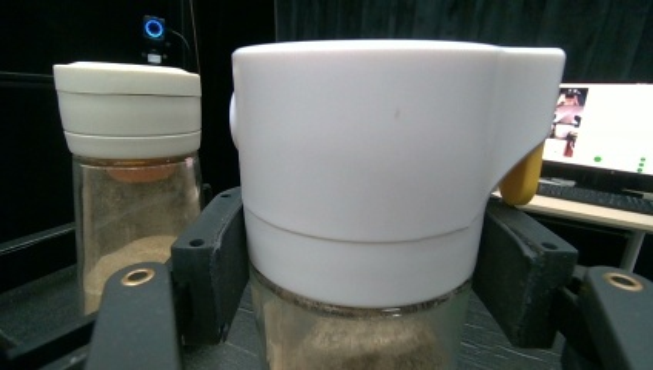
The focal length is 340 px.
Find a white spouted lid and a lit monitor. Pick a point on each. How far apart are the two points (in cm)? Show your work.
White spouted lid: at (370, 145), depth ≈ 5.8 cm
Lit monitor: at (601, 131), depth ≈ 182.2 cm
Gap across the image ≈ 152.9 cm
Depth gap = 182.2 − 5.8 = 176.4 cm
Total distance = √(gap across the image² + depth gap²) = √(152.9² + 176.4²) = 233.4 cm
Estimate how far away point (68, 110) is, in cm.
12.5
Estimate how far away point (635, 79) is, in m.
1.932
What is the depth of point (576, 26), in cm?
206.8
